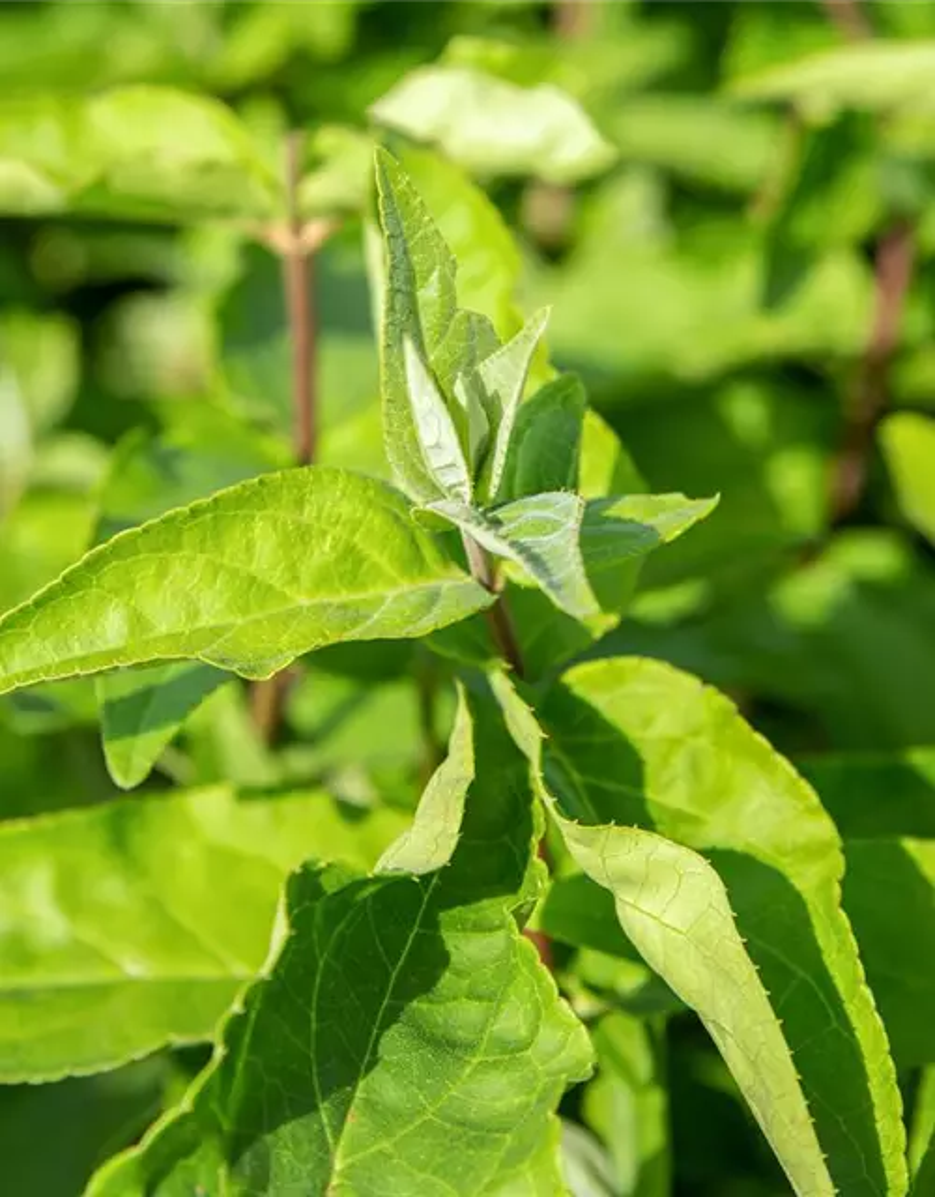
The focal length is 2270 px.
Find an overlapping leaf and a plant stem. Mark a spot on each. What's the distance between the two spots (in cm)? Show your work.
Overlapping leaf: at (496, 124), depth ~ 38.1 cm
Plant stem: at (302, 393), depth ~ 39.3 cm
Gap across the image ~ 5.5 cm
Depth gap = 39.3 - 38.1 = 1.2 cm
Total distance = sqrt(gap across the image**2 + depth gap**2) = sqrt(5.5**2 + 1.2**2) = 5.6 cm
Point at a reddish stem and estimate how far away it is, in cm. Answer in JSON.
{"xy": [872, 367], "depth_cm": 49.6}
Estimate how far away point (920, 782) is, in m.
0.34
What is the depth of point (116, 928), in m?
0.34
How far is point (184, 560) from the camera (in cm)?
28.6
